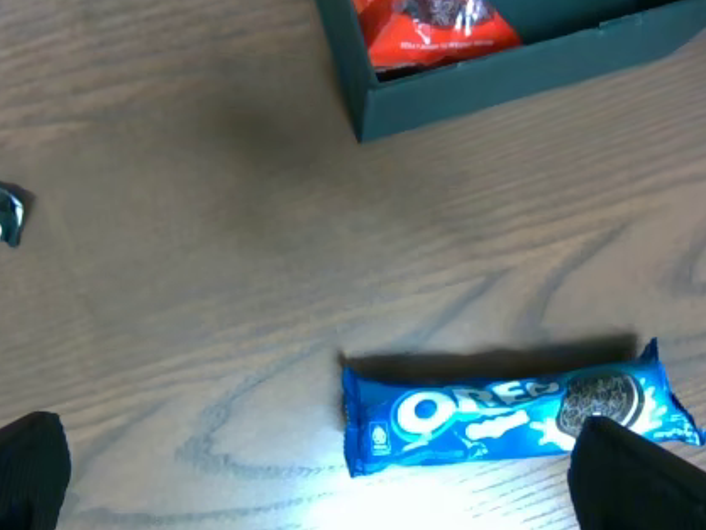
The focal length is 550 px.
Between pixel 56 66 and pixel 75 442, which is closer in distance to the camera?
pixel 75 442

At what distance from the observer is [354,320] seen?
33.0 centimetres

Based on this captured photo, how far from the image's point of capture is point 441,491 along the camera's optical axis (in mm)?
322

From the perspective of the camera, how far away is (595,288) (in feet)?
1.109

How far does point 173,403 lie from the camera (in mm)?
320

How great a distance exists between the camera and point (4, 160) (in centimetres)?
33.0

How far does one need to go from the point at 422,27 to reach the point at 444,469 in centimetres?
24.5

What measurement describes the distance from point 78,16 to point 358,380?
0.293m

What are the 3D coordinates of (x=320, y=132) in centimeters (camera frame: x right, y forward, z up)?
(-2.1, 34.1, 8.2)

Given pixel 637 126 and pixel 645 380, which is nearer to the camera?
pixel 645 380

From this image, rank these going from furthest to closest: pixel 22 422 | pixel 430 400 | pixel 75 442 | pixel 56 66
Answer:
pixel 56 66
pixel 75 442
pixel 430 400
pixel 22 422

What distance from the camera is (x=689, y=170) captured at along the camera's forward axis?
34.8 cm

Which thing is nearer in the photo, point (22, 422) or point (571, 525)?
point (22, 422)

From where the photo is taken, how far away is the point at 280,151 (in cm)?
33.9

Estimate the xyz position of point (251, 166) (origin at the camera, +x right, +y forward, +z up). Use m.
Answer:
(-0.064, 0.337, 0.061)

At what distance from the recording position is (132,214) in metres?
0.330

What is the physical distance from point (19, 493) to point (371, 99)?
0.232 m

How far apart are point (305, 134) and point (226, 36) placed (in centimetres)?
8.4

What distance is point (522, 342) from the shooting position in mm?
333

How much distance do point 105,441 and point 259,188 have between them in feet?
0.576

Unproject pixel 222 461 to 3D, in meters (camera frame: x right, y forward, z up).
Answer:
(-0.076, 0.318, -0.114)

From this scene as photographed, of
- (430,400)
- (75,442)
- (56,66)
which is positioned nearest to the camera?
(430,400)
